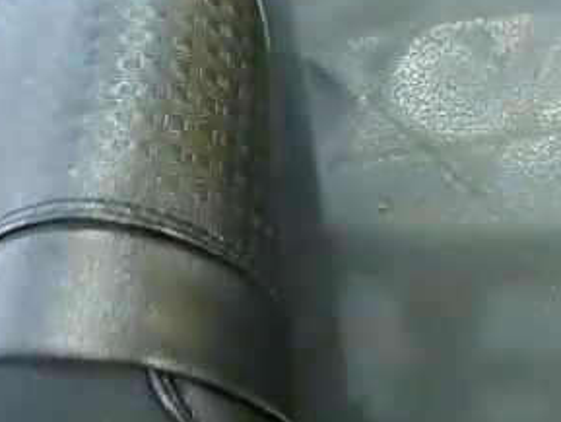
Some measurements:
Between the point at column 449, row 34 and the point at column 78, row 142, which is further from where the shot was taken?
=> point at column 449, row 34
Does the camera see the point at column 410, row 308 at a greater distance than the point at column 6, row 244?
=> yes
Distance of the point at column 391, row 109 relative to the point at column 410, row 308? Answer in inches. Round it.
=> 2
